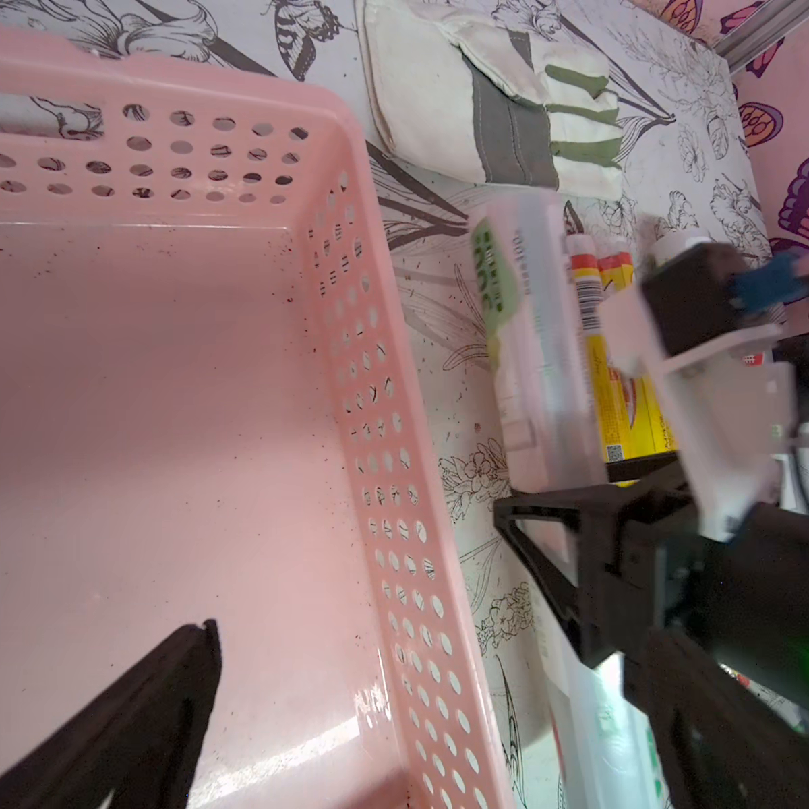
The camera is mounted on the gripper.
How far should the hand move laterally to line up with the pink basket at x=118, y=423 (inches)? -> To line the gripper up with the pink basket, it needs to move 5.4 inches left.
After a 10 inches push forward along its pointing axis, is the end effector still shy of the pink basket? Yes or no? -> no
